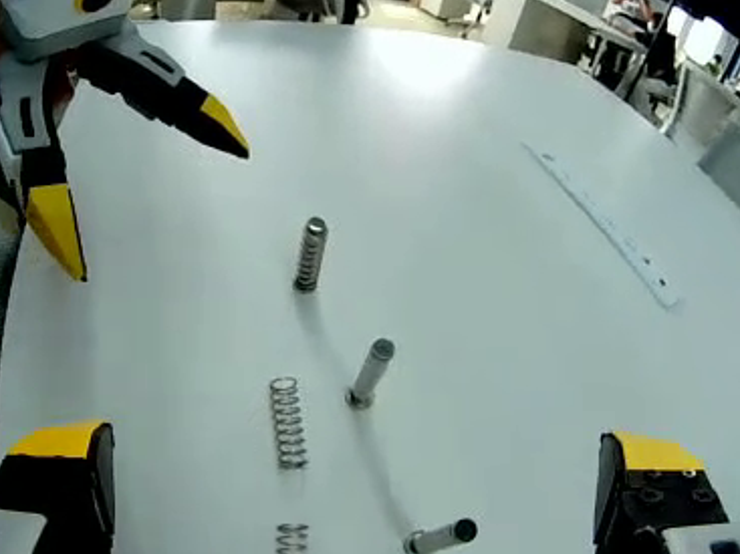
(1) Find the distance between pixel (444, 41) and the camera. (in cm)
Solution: Approximately 80 centimeters
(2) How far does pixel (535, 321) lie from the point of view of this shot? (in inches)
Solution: Approximately 13 inches
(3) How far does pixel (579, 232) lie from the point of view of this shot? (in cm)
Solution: Approximately 43 centimeters
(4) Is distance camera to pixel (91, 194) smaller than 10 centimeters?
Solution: No
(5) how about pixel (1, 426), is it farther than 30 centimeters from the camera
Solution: No
